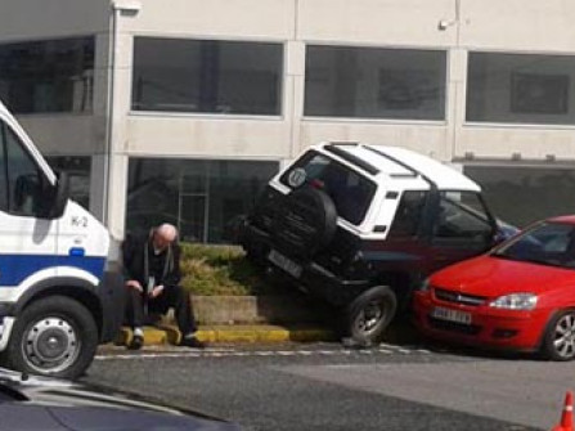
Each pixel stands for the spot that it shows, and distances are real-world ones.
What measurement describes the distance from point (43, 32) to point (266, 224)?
1742 cm

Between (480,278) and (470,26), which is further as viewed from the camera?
(470,26)

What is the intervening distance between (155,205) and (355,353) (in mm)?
17505

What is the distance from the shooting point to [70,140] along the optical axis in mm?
30596

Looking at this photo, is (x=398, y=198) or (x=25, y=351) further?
(x=398, y=198)

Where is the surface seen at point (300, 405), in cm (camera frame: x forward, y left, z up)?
(977, -9, -136)

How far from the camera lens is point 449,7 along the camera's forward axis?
3148cm

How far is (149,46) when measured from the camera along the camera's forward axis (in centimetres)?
3004

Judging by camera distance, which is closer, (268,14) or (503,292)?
(503,292)

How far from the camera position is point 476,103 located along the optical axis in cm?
3199

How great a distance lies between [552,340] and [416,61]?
745 inches

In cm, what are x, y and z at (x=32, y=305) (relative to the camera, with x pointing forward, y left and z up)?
(967, 181, -64)

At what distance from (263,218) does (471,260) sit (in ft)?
7.55

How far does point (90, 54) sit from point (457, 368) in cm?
1930

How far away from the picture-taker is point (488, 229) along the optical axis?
1510 centimetres

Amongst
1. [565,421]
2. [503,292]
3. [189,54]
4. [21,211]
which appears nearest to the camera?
[565,421]

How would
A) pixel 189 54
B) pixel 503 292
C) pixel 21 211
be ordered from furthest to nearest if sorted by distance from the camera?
pixel 189 54 → pixel 503 292 → pixel 21 211

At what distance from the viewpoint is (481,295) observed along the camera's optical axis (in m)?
13.3

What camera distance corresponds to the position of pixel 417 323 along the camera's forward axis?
14.0m

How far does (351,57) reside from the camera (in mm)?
31087

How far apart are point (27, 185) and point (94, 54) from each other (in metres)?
20.8

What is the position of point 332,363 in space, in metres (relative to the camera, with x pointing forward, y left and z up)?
(12.49, -0.41, -1.35)

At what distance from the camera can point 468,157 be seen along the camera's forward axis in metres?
31.8
